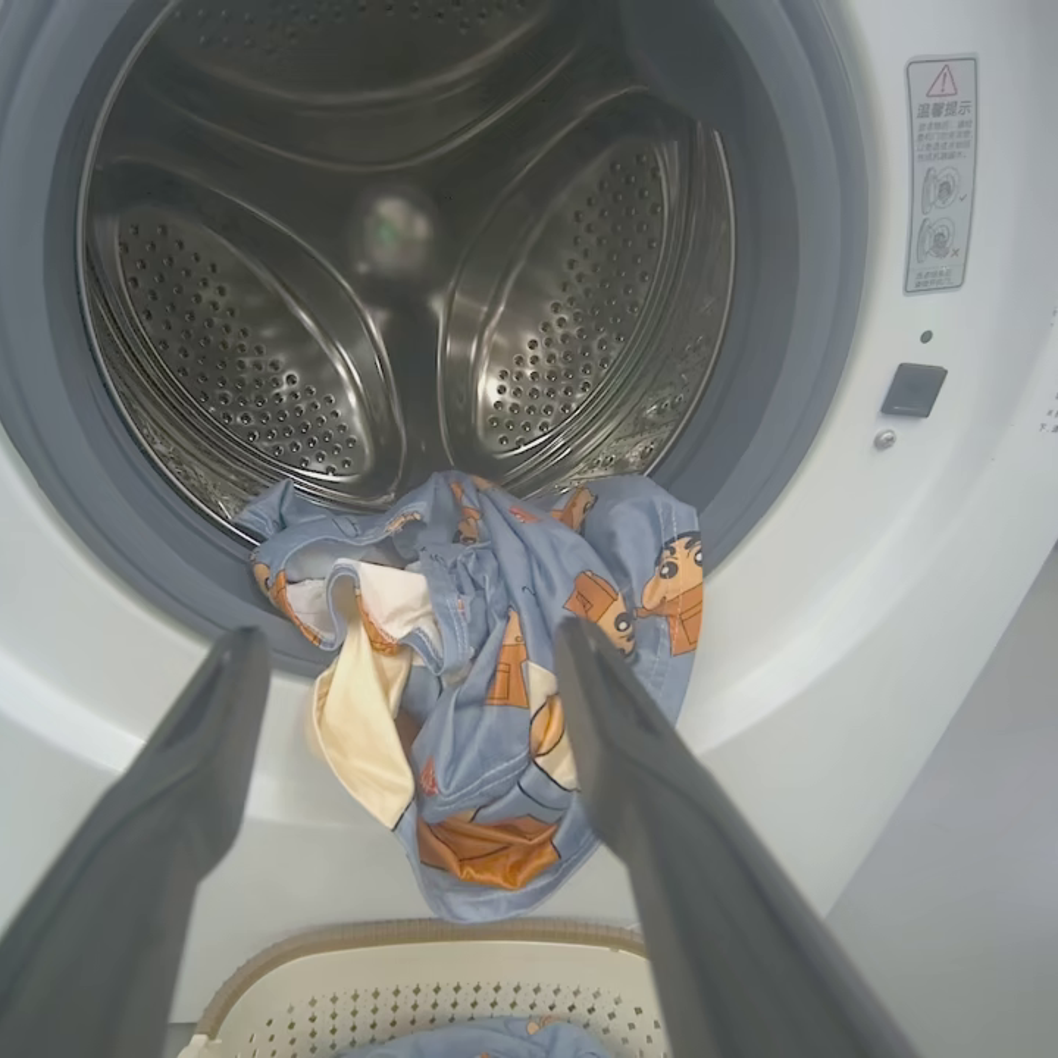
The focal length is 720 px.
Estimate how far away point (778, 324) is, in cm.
28.6
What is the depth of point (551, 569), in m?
0.328
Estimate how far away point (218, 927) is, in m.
0.404
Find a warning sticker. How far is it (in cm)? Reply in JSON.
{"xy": [944, 112], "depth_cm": 24.4}
